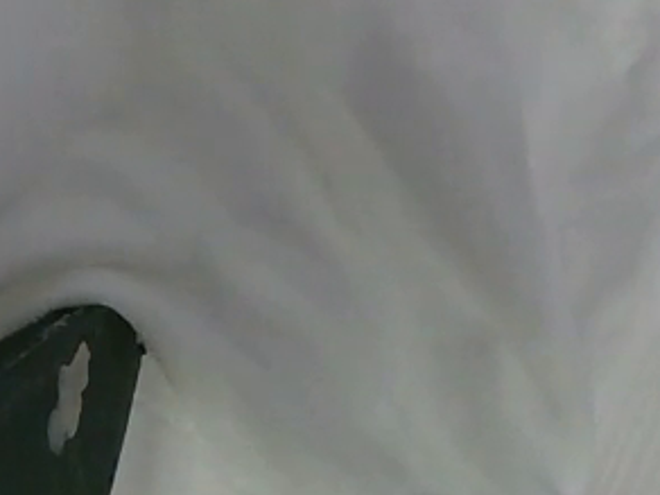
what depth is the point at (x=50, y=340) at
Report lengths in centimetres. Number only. 12.3
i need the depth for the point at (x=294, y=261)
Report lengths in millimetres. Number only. 163
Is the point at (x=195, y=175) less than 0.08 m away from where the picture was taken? No
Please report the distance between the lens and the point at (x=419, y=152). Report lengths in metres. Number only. 0.170
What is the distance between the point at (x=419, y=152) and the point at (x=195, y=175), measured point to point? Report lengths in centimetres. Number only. 4.0
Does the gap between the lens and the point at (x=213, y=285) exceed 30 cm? No
